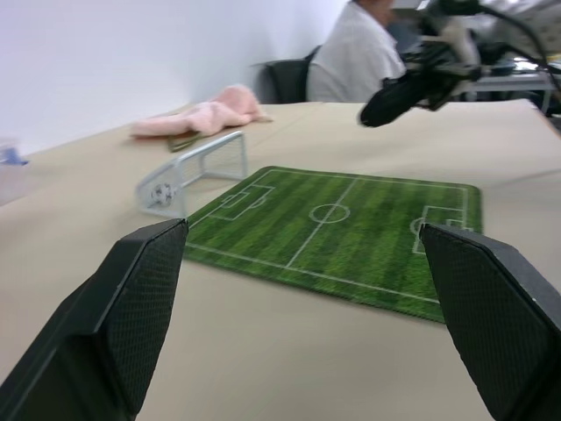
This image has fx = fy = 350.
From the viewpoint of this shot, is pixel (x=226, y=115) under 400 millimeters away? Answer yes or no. No.
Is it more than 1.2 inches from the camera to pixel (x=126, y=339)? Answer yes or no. Yes.
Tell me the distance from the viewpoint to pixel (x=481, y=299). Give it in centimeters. 7.2 centimeters.
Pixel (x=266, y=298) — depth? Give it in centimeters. 20.6 centimeters.
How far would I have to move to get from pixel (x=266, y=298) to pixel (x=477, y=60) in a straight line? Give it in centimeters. 28.6 centimeters.
